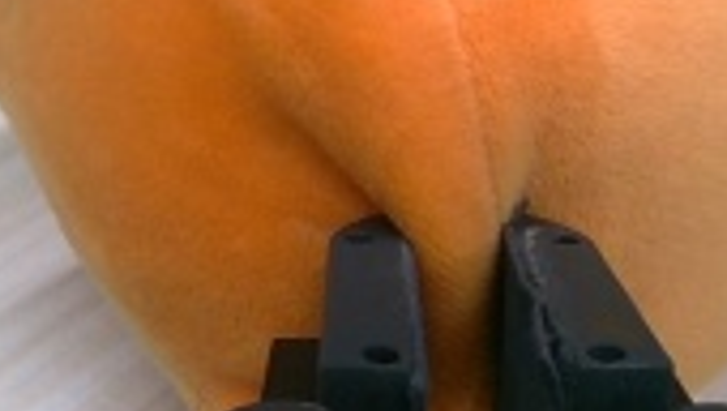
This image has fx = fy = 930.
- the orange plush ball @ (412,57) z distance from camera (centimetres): 9
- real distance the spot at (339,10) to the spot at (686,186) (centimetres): 5
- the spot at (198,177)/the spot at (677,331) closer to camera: spot at (198,177)
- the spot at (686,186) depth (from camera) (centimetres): 11
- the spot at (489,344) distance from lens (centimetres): 10
